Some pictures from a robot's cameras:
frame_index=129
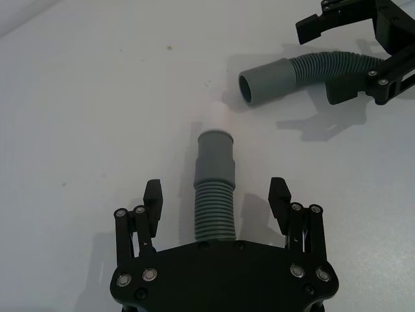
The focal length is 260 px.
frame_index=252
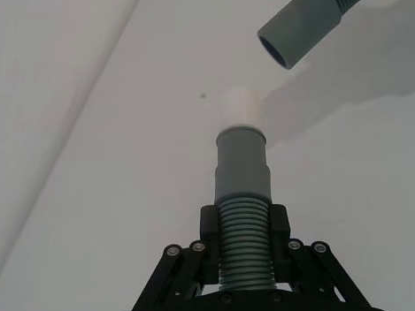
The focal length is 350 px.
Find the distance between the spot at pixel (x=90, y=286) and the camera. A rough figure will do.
about 20 cm
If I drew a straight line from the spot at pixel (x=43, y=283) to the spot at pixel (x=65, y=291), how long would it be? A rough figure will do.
about 2 cm
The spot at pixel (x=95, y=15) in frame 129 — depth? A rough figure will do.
about 24 cm
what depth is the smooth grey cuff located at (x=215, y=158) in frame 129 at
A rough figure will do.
about 14 cm
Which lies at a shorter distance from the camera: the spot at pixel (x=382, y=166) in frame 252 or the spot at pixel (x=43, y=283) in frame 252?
the spot at pixel (x=382, y=166) in frame 252
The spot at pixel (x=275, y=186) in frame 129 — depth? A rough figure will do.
about 14 cm
